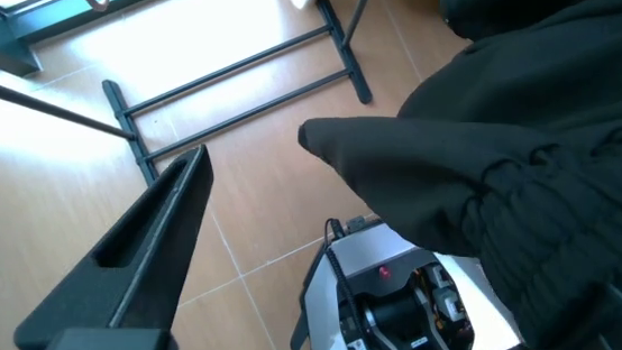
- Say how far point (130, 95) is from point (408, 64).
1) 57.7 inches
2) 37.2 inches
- 2
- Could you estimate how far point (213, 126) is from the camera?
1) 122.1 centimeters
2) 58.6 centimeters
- 1
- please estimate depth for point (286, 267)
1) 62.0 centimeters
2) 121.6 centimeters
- 2
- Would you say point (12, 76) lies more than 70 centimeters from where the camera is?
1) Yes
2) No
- 1
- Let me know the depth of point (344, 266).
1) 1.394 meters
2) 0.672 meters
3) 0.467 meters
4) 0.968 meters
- 4
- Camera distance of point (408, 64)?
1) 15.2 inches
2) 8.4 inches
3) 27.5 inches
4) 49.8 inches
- 4
